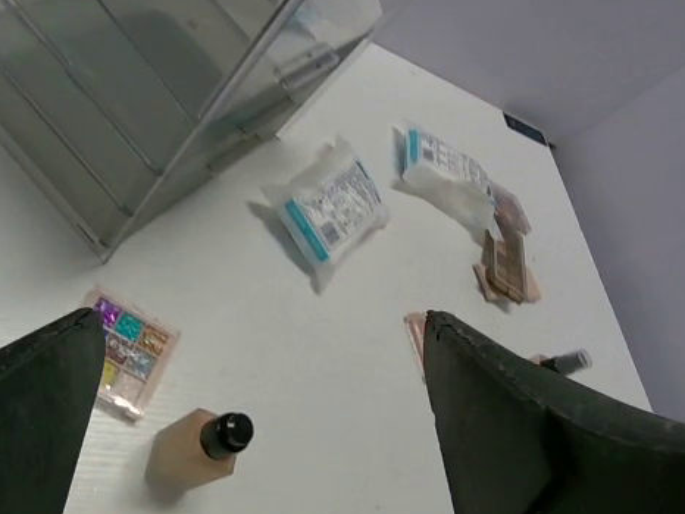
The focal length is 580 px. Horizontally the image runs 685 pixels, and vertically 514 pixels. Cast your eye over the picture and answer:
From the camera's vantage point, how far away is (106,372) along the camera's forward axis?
14.51 inches

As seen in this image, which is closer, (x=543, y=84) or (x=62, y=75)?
(x=62, y=75)

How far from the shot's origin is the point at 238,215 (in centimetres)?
50.9

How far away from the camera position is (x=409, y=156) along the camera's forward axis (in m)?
0.685

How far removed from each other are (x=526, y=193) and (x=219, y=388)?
0.617 m

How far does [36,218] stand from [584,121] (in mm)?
922

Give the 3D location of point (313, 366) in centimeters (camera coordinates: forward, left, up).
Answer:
(48.5, 2.5, -9.2)

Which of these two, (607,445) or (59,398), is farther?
(59,398)

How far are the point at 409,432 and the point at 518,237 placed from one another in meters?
0.354

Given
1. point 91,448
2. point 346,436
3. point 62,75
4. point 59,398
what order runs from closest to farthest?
point 59,398, point 62,75, point 91,448, point 346,436

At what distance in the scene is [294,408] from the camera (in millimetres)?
455

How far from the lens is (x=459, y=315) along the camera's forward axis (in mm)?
644

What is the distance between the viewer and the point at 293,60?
1.201 ft

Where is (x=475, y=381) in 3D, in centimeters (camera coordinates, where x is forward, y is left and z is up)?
(11.0, -2.5, -2.3)

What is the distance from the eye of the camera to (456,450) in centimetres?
12.2

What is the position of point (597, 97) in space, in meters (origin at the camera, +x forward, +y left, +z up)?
(0.981, -0.412, 0.259)

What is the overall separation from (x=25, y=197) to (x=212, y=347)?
0.174 meters

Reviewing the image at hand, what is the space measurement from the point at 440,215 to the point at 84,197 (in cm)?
44.6

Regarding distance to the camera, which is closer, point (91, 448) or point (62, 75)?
point (62, 75)

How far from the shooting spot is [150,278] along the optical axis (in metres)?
0.425

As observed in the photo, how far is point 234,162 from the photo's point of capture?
1.723 ft

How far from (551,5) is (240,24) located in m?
0.665

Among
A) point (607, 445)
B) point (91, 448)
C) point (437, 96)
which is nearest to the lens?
point (607, 445)
